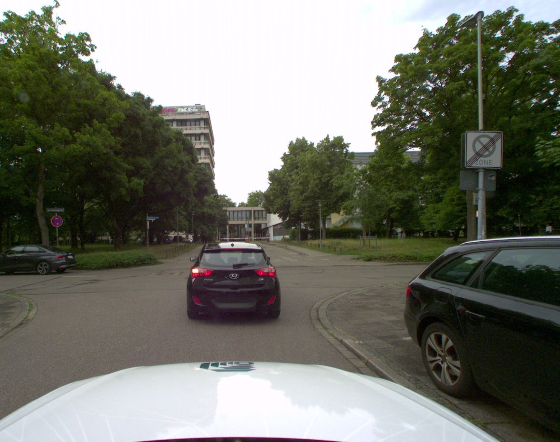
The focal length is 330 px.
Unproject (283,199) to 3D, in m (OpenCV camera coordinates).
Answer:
(0.06, -2.73, 43.18)

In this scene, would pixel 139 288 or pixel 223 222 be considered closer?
pixel 139 288

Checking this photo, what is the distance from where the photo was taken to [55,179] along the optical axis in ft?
57.5

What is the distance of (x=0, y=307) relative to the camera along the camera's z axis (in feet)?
22.1

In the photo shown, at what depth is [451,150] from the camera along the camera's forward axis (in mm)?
23730

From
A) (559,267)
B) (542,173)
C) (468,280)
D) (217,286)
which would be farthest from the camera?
(542,173)

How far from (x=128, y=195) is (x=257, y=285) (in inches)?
698

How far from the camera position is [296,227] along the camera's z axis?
48421 mm

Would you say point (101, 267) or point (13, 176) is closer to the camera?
point (101, 267)

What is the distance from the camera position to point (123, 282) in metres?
11.2

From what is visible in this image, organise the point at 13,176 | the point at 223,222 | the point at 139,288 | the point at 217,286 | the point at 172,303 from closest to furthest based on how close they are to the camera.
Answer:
the point at 217,286, the point at 172,303, the point at 139,288, the point at 13,176, the point at 223,222

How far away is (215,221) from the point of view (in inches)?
2053

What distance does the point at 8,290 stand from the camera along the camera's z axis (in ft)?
28.3

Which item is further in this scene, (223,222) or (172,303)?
(223,222)

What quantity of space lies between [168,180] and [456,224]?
22.2 metres

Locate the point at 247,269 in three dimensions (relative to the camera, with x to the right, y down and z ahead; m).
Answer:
(-0.61, 0.85, 5.85)

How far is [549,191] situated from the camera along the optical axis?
122ft

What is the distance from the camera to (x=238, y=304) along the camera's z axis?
5.63 meters

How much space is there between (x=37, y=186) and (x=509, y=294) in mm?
22051

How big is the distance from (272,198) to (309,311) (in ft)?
125

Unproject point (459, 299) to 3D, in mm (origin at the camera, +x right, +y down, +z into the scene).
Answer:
(1524, 688, 3194)

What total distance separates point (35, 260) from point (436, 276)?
52.2 ft

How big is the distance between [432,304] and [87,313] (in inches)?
256
